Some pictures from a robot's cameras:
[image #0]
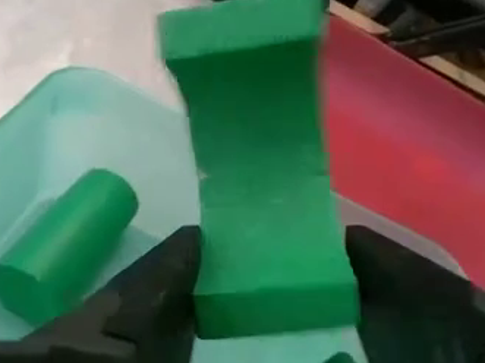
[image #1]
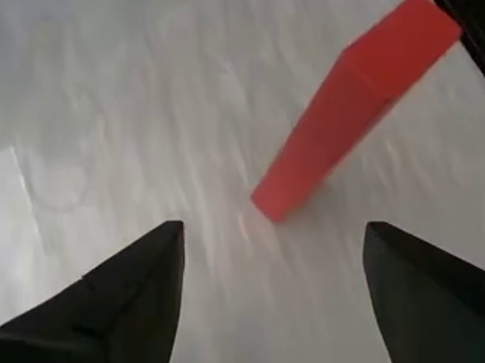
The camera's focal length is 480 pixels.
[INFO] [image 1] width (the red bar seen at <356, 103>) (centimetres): 1.4
